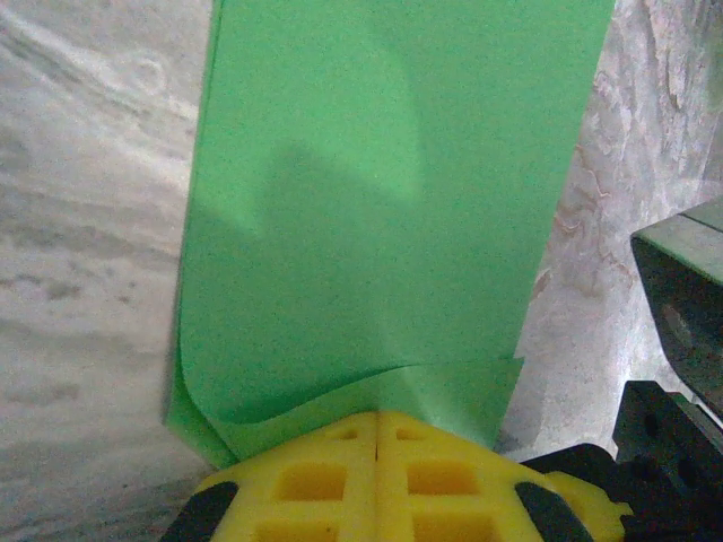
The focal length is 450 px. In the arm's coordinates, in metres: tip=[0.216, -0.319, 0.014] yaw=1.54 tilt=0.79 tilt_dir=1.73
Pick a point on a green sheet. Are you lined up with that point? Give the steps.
Green sheet: at (385, 143)
Going straight down, the gripper lands at: (368, 435)
Gap right in the picture ≈ 0.003 m
Gap up in the picture ≈ 0.059 m
Picture right, in the arm's axes = (cos(yaw), sin(yaw)) = (cos(1.54), sin(1.54)) = (0.031, 1.000)
Picture up, in the arm's axes = (-sin(yaw), cos(yaw)) = (-1.000, 0.031)
Move = gap right · picture right + gap up · picture up = 0.003 · (0.031, 1.000) + 0.059 · (-1.000, 0.031) = (-0.059, 0.005) m
Target = tip + move = (0.216, -0.319) + (-0.059, 0.005) = (0.157, -0.314) m
Length of the move = √((-0.059)² + 0.005²) = 0.059 m
Lined up (within 0.02 m)? 0.059 ≥ 0.02, so no
